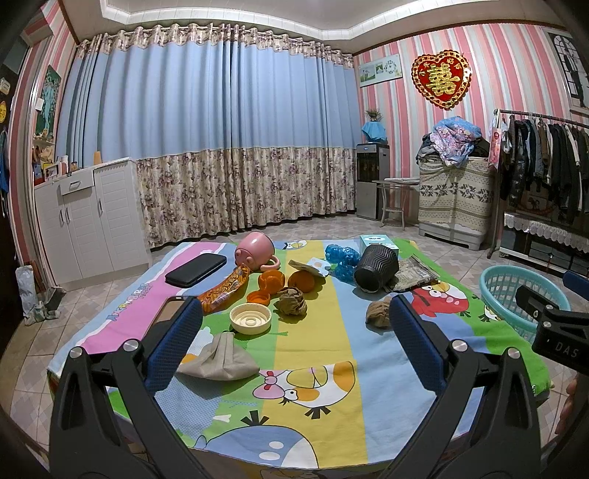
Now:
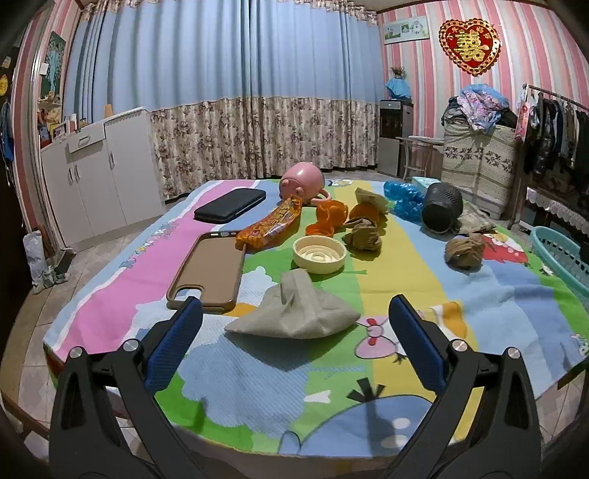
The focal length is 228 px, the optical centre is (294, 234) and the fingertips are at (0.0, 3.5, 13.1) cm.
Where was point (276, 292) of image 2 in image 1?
[209, 348]
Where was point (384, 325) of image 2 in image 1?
[279, 377]
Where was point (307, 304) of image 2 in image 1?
[220, 359]
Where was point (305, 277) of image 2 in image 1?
[228, 338]
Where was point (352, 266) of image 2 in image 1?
[277, 328]
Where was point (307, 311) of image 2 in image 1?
[218, 363]
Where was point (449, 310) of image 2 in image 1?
[340, 369]
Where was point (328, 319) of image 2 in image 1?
[232, 369]
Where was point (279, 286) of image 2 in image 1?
[212, 343]
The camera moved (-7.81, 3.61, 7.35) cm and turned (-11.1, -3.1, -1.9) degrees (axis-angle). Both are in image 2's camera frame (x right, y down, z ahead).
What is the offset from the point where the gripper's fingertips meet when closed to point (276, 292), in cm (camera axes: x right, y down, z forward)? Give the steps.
Same point in image 1: (209, 348)
Lens distortion: too large to triangulate
Depth by eye ≈ 18.3 cm
Right of the camera ≈ -1.5 cm
Down from the camera ≈ 4.8 cm
Offset = (right, down, depth) - fingertips = (-1.5, 4.8, 18.3) - (0.0, 3.5, 13.1) = (-1.5, 1.3, 5.2) cm
Between the fingers? no
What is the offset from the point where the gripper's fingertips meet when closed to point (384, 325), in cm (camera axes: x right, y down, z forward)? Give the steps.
Same point in image 1: (279, 377)
Lens distortion: too large to triangulate
Depth by eye ≈ 15.6 cm
Right of the camera ≈ 7.0 cm
Down from the camera ≈ 7.1 cm
Offset = (right, down, depth) - fingertips = (7.0, 7.1, 15.6) - (0.0, 3.5, 13.1) = (7.0, 3.6, 2.5) cm
Between the fingers? no
